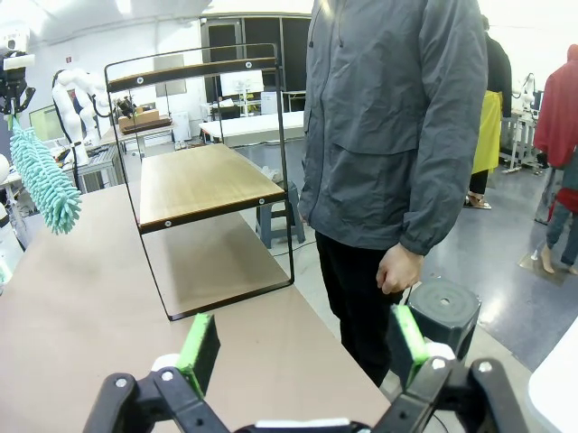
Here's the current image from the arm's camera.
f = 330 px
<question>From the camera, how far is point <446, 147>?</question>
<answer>The depth is 17.9 inches.</answer>
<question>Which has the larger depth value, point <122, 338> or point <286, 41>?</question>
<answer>That would be point <286, 41>.</answer>
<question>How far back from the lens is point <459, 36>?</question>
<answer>15.6 inches, roughly.</answer>
